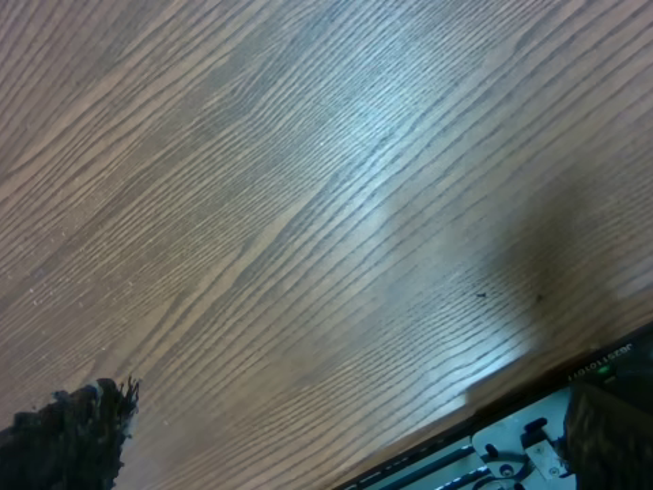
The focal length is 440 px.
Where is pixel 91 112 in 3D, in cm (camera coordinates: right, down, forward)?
(-17.8, -10.1, 34.4)

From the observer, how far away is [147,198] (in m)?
0.349

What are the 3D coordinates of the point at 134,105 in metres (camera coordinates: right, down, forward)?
(-0.142, -0.104, 0.335)

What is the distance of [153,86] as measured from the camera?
1.077 feet

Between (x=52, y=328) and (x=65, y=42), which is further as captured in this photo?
(x=52, y=328)

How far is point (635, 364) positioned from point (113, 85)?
1.355 ft

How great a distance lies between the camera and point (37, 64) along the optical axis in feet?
1.138

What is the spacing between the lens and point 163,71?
1.062 ft

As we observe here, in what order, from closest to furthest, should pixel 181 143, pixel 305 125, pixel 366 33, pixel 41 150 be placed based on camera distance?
1. pixel 366 33
2. pixel 305 125
3. pixel 181 143
4. pixel 41 150

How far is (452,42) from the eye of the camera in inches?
10.79

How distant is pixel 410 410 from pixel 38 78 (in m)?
0.382

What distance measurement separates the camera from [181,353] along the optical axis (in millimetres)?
372

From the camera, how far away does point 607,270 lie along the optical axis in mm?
280

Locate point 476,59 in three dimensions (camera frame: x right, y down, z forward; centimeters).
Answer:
(9.6, -11.8, 27.3)

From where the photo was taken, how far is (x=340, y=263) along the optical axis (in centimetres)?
32.3

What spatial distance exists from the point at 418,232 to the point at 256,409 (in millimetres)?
198

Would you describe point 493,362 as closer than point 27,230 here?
Yes

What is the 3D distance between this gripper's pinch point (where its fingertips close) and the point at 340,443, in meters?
0.289

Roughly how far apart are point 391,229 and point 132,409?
0.915 feet

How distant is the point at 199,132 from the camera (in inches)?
12.89

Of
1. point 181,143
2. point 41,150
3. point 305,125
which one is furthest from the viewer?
point 41,150

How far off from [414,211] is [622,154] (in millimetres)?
135

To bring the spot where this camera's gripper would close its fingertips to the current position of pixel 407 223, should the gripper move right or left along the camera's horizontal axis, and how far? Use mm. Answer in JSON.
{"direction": "right", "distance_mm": 51}

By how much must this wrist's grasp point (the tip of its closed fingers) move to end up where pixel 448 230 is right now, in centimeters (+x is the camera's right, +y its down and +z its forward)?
(7.9, -4.4, 20.5)

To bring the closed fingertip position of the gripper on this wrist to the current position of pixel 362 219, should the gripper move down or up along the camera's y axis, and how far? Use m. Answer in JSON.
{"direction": "up", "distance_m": 0.052}

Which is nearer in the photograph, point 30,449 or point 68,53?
point 30,449

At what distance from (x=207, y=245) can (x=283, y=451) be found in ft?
0.595
